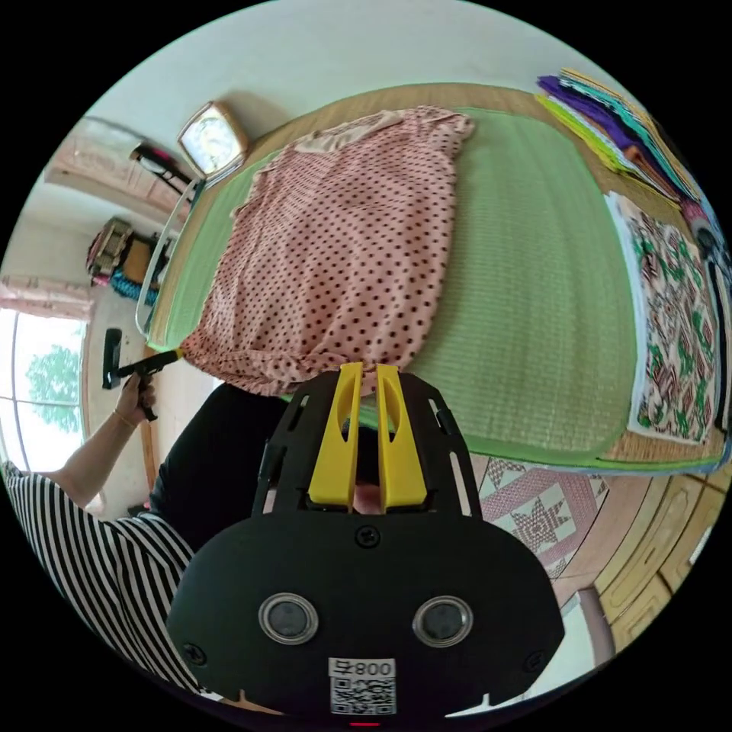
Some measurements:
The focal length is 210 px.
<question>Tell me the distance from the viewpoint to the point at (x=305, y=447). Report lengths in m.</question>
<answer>Approximately 0.072m.</answer>
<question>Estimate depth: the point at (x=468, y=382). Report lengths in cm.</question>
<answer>Approximately 19.8cm.</answer>
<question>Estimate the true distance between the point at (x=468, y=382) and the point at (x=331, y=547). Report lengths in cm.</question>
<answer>Best guess: 19.3cm.</answer>
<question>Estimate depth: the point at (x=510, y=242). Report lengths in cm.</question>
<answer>Close to 18.9cm.</answer>
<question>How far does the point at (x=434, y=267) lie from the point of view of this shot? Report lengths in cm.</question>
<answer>It's roughly 21.3cm from the lens.</answer>
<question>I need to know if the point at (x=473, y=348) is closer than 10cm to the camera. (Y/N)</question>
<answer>N.</answer>
